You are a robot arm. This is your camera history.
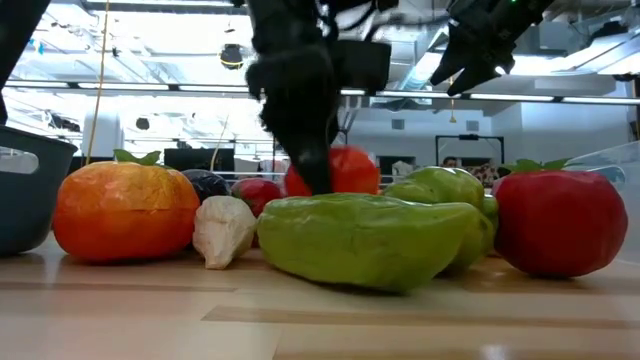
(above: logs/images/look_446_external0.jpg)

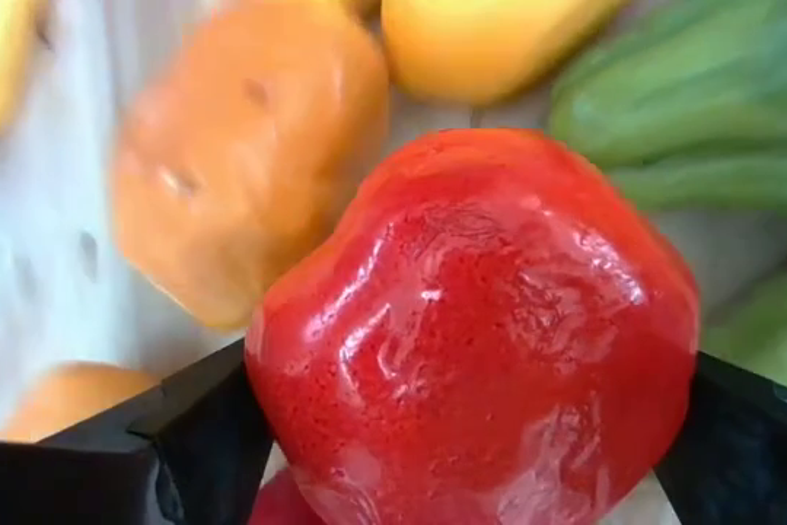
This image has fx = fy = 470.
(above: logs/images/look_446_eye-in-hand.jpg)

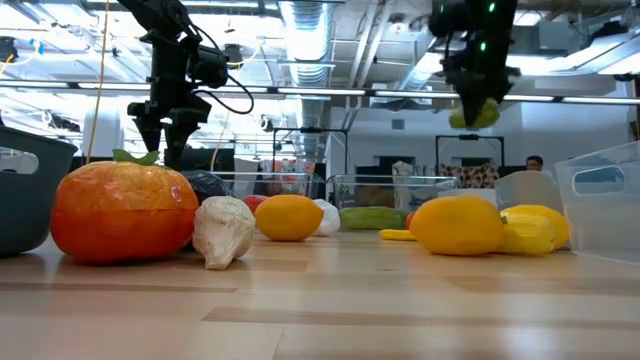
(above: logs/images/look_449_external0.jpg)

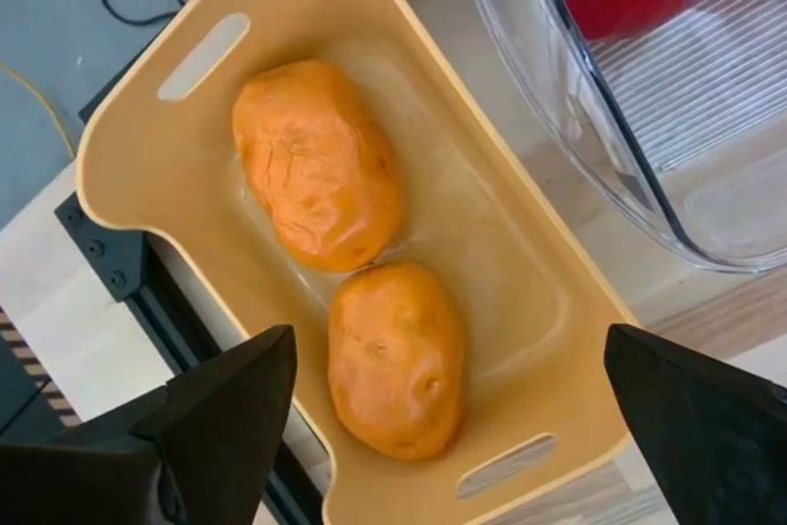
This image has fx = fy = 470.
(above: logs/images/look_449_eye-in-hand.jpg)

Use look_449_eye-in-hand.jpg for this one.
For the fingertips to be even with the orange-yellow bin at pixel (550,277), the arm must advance 11 cm.
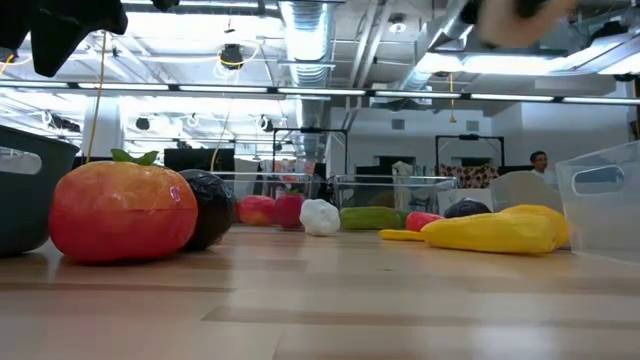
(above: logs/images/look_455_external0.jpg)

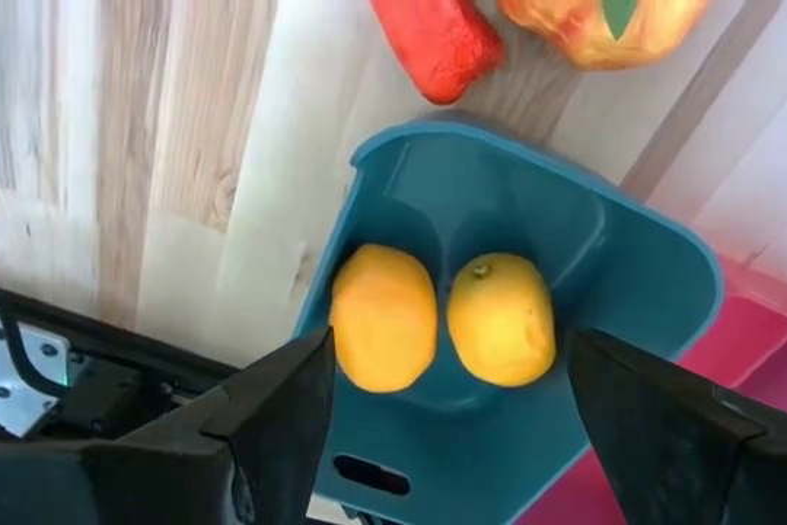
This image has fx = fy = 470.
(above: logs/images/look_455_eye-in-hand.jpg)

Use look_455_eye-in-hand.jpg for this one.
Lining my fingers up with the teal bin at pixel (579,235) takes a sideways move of 8 cm right.
